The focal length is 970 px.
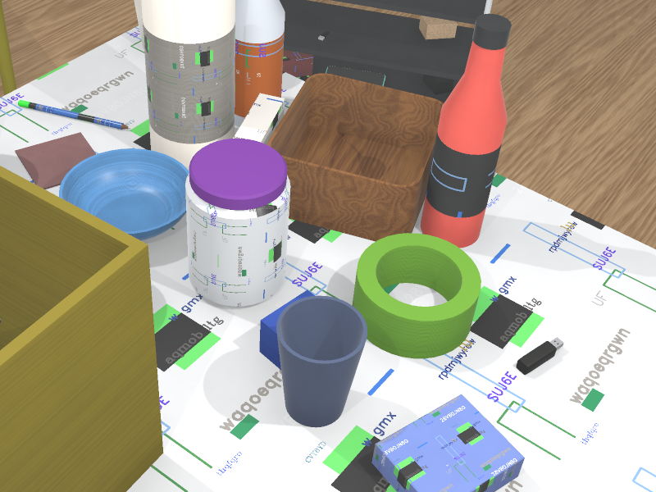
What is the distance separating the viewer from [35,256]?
66.9 cm

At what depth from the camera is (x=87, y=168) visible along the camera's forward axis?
0.950 m

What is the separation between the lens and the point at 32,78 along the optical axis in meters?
2.388

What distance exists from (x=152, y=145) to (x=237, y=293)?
23.5 centimetres

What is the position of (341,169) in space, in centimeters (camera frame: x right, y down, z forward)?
(1.4, -8.1, 101.8)

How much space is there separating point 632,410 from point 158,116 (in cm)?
52.3

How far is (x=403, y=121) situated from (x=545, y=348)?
31.1cm

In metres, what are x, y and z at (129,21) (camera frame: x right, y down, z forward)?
(-0.536, -0.607, 2.617)

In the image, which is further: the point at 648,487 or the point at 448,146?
the point at 448,146

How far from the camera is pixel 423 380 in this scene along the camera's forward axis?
82.0 centimetres

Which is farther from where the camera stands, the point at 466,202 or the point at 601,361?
the point at 466,202

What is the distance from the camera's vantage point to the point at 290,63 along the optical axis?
2.407m

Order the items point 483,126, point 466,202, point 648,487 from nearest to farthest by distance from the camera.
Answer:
point 648,487 < point 483,126 < point 466,202

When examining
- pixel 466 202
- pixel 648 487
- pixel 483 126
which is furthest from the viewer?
pixel 466 202

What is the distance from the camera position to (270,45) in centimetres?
99.7

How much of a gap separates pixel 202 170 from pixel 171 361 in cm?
16.2

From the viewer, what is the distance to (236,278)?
83.4 centimetres

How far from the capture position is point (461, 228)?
36.49 inches

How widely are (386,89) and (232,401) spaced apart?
1.284 feet

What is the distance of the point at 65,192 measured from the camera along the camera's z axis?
3.013 ft

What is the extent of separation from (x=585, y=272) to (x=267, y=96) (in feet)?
1.184

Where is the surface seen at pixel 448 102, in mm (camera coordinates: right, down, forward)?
(108, -128, 862)

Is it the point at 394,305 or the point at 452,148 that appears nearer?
the point at 394,305
